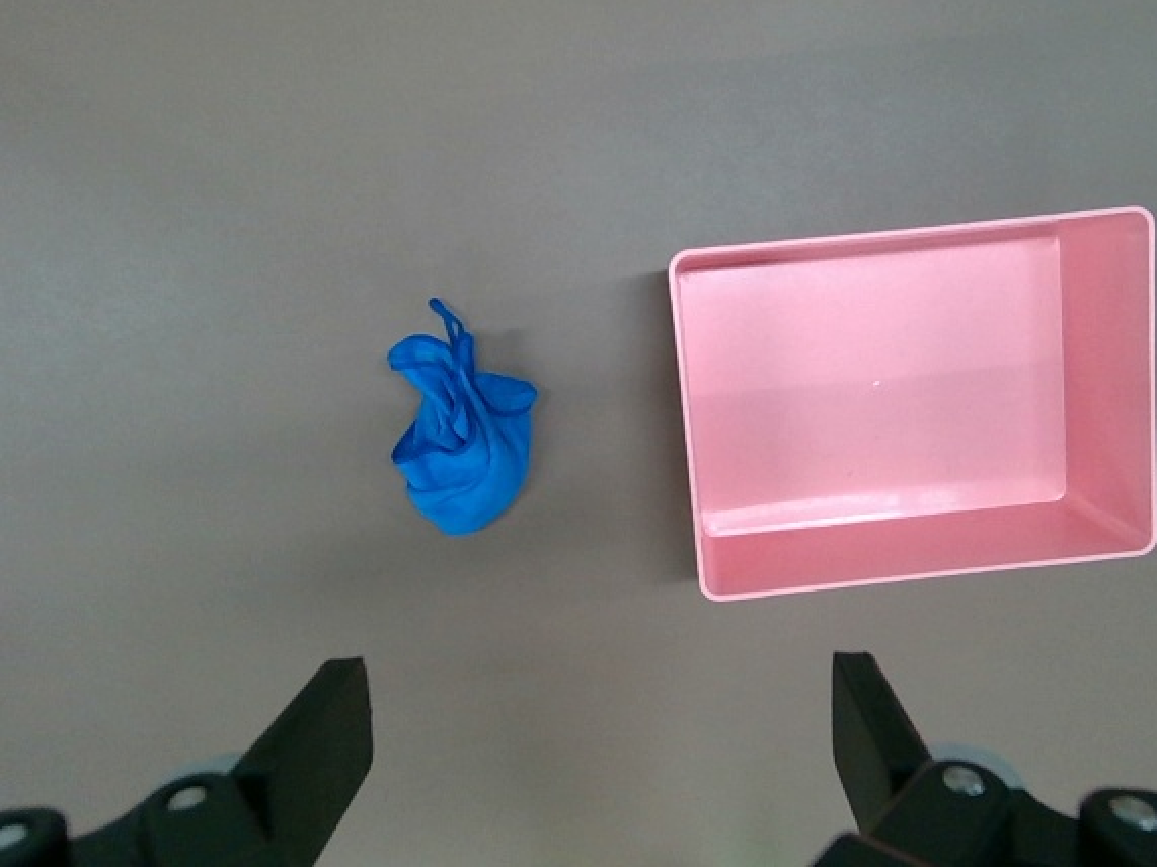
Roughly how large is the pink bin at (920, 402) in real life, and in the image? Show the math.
True size ≈ 33.7 cm
Edge pixels: (686, 427), (1154, 381)
Size in pixels = √((1154 - 686)² + (427 - 381)²) = 470 px
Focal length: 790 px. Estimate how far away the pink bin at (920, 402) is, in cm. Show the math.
Depth = focal length × true size / size in pixels = 790 × 33.7 / 470 = 56.6 cm
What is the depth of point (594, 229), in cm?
60.0
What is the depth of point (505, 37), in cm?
57.7
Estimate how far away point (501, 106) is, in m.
0.585
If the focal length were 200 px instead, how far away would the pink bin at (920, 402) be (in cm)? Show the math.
Depth = focal length × true size / size in pixels = 200 × 33.7 / 470 = 14.3 cm
